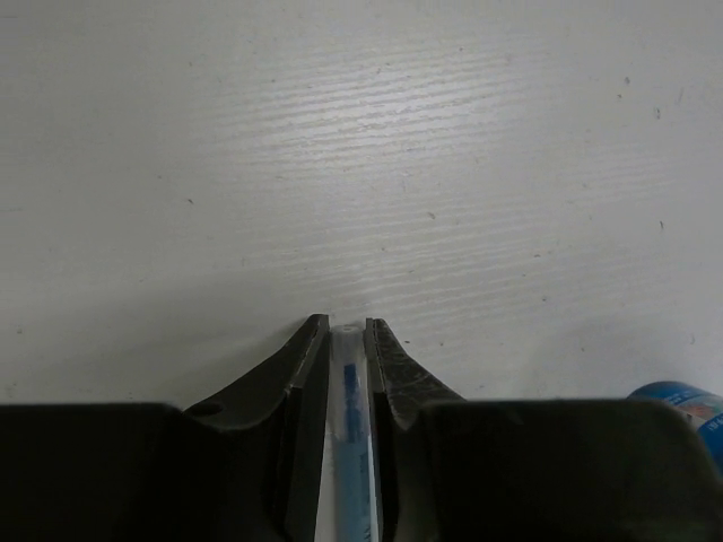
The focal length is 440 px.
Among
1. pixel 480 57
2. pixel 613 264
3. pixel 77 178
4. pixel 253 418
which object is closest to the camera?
pixel 253 418

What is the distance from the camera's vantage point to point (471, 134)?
0.509 feet

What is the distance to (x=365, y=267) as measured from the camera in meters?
0.152

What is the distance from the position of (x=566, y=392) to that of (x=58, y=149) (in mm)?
195

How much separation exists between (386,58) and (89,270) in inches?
4.54

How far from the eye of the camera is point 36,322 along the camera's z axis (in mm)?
131

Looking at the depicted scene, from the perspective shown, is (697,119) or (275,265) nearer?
(275,265)

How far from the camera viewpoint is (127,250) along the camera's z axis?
0.134 m

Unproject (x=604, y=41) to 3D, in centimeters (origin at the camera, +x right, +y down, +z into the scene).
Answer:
(9.0, -8.8, 16.3)

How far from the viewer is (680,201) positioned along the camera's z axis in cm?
17.8

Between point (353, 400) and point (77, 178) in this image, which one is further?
point (353, 400)

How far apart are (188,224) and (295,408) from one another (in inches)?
3.31

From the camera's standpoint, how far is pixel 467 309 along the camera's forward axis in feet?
0.531

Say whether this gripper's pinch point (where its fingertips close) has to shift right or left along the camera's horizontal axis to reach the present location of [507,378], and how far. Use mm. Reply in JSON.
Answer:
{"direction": "right", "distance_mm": 61}

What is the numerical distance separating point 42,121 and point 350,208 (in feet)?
0.306

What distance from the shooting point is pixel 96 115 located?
0.128 m

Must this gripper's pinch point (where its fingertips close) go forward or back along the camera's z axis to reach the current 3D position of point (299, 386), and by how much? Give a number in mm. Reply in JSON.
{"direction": "back", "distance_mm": 64}

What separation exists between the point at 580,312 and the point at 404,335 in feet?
0.238

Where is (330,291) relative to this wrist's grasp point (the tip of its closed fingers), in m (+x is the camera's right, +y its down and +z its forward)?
(-0.006, -0.011, 0.000)

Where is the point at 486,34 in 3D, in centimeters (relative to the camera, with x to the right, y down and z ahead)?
(4.2, -8.5, 15.2)

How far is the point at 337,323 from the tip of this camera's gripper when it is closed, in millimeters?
4

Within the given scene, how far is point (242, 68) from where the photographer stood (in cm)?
13.6

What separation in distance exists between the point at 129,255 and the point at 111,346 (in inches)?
1.13

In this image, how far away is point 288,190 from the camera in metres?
0.143

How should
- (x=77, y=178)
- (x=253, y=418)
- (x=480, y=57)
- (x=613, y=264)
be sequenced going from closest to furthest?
(x=253, y=418) → (x=77, y=178) → (x=480, y=57) → (x=613, y=264)

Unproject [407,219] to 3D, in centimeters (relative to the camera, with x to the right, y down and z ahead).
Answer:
(1.5, -2.0, 15.3)
